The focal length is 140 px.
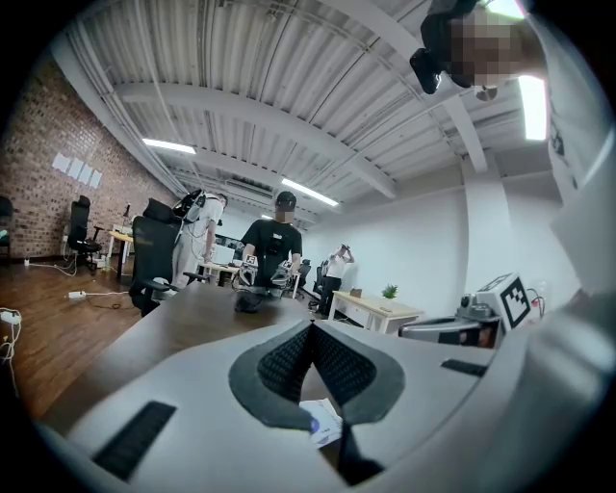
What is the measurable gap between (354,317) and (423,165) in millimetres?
3105

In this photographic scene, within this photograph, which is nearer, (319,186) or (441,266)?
(441,266)

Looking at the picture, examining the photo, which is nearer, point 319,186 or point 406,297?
point 406,297

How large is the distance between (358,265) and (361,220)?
1.023 meters

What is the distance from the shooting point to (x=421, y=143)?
148.4 centimetres

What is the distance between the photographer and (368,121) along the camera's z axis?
1.468 m

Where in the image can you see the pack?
(324, 423)

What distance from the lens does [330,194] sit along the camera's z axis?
366.0cm

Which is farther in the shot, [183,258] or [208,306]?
[183,258]

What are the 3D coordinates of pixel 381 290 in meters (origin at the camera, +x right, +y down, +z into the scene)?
(1.309, 0.779, 2.408)

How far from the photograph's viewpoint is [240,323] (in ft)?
1.808

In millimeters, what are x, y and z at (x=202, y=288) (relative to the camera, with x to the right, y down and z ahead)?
(-673, 260, 780)

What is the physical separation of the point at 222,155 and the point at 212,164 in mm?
309

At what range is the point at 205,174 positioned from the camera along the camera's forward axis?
355.4cm

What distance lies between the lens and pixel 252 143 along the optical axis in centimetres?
229.7

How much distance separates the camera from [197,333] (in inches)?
14.55

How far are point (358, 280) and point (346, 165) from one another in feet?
7.301

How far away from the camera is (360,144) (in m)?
1.899
